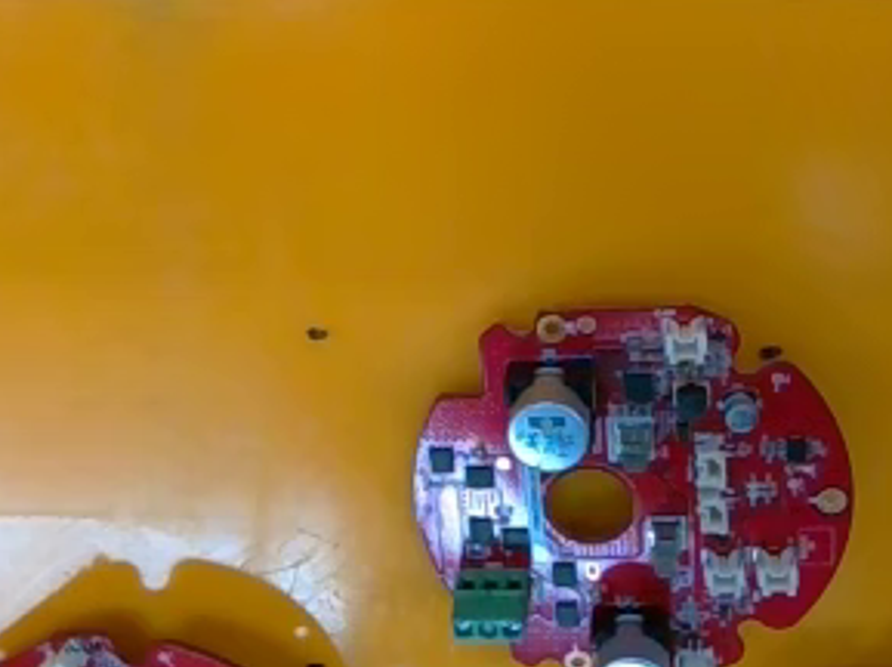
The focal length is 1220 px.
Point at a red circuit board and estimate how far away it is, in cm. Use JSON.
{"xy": [763, 498], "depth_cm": 25.0}
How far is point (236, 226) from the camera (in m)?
0.239
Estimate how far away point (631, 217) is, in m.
0.243
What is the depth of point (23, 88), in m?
0.228
